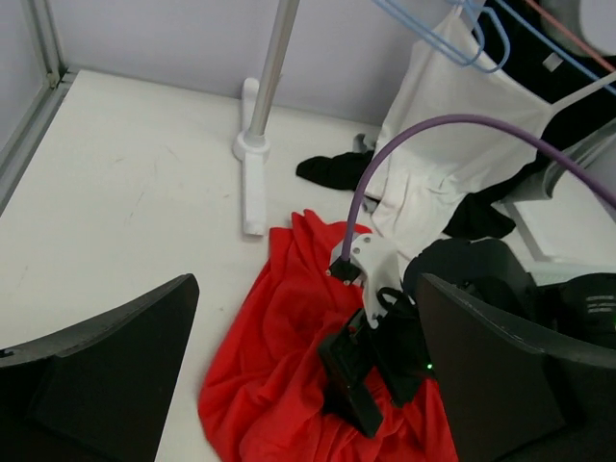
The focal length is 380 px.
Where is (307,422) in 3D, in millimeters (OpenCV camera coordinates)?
(-3, 176, 357)

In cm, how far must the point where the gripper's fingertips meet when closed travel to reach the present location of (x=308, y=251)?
36.3

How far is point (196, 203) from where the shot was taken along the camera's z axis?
1.752 feet

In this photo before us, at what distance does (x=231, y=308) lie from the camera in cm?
45.2

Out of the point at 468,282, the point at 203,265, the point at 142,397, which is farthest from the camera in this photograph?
the point at 203,265

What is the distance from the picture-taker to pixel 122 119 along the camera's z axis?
599mm

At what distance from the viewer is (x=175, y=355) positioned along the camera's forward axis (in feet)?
0.415

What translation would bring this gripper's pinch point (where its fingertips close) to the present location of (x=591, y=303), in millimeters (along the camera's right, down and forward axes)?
(184, 26, 92)

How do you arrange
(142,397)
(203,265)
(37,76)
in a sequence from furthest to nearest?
(37,76) → (203,265) → (142,397)

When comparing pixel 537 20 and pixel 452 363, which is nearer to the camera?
pixel 452 363

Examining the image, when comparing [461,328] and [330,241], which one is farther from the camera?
[330,241]

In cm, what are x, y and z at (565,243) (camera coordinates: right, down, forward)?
(49.5, 1.2, 72.5)

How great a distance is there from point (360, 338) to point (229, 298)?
0.192 meters

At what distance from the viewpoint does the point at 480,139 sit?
23.90 inches

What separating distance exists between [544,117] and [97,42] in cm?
72.6

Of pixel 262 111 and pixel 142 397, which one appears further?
pixel 262 111

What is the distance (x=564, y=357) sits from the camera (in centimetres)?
6.7

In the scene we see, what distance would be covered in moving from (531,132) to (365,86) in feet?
1.076

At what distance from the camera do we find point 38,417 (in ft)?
0.209

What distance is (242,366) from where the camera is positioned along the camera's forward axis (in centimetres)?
40.7

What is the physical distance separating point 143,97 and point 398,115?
448 millimetres

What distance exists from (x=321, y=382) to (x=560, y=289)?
22.3 centimetres

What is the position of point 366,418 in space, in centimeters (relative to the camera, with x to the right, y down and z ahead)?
(5.0, 16.1, 33.3)

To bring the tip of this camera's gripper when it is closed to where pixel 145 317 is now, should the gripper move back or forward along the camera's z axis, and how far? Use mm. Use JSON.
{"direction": "back", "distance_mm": 46}

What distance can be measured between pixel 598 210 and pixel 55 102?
1.095 meters

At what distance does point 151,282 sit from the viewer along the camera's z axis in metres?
0.444

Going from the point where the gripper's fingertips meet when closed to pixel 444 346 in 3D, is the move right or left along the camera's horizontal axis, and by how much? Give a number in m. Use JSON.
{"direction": "right", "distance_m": 0.044}
